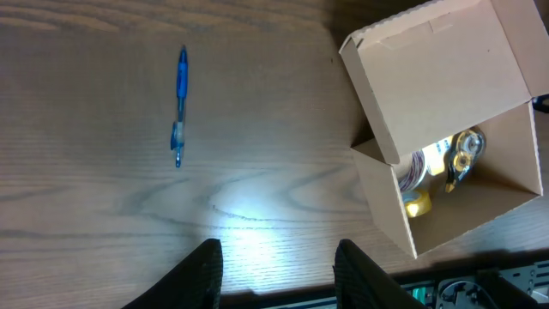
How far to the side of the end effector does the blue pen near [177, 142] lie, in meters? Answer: 0.123 m left.
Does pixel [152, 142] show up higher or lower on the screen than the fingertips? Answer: Higher.
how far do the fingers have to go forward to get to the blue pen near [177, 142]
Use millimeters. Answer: ~248 mm.
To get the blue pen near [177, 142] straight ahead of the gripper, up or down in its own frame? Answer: Down.
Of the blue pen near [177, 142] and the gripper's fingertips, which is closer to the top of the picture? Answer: The blue pen near [177, 142].
